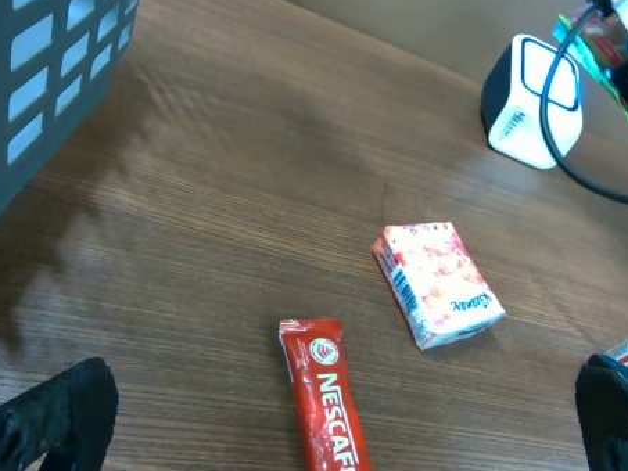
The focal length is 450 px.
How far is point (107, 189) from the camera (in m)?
0.247
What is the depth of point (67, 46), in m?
0.182
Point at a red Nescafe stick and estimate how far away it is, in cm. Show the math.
Pixel: (309, 337)
Endpoints: (297, 401), (348, 390)
Apparent size = √((348 - 297)² + (401 - 390)²) = 52 px
Actual size ≈ 2.4 cm
Depth = focal length × actual size / apparent size = 450 × 2.4 / 52 = 20.8 cm
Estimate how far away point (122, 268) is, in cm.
22.0
